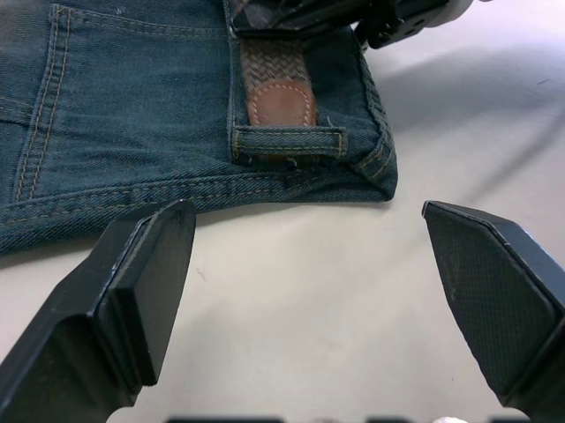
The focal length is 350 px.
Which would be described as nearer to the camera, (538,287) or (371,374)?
(538,287)

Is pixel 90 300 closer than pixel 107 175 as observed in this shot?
Yes

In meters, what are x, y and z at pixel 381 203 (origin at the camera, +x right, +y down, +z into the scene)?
(0.051, -0.004, 0.180)

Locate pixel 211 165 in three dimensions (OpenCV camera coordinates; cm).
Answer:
(-3.2, -2.1, 15.8)

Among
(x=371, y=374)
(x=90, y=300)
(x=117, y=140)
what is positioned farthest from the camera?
(x=117, y=140)

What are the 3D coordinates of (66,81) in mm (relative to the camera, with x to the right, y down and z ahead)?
(-115, -69, 184)

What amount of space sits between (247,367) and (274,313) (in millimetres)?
23

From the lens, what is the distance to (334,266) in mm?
155

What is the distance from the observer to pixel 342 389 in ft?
0.406

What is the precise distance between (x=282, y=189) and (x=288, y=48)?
74mm

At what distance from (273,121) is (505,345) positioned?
4.99 inches

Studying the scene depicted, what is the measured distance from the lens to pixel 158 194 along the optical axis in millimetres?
146

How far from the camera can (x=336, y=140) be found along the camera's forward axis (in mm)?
156

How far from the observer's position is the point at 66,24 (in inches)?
7.67

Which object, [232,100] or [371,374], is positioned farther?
[232,100]

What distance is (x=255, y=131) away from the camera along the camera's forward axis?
6.06 inches

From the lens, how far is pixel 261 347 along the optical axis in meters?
0.131

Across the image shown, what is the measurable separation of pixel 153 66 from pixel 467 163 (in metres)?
0.192

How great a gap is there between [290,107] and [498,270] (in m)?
0.122

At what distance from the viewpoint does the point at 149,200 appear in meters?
0.145

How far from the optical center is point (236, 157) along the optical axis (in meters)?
0.158

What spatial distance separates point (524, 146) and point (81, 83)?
10.33 inches

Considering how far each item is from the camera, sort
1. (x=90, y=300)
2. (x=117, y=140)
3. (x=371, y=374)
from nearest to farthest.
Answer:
(x=90, y=300) < (x=371, y=374) < (x=117, y=140)
